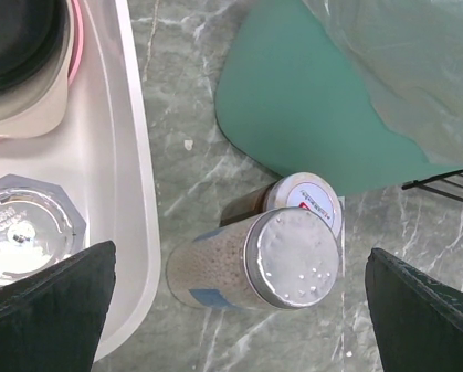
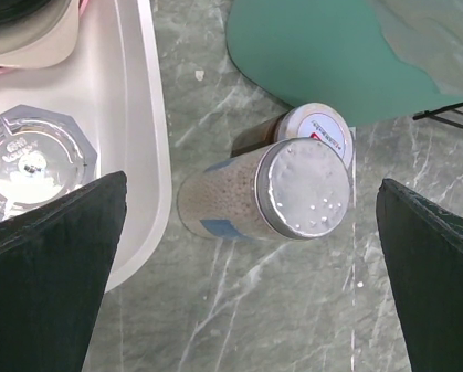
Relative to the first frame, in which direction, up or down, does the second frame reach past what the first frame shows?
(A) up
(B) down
B
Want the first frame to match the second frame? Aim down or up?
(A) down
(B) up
A
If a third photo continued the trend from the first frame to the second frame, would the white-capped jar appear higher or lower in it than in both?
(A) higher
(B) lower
A
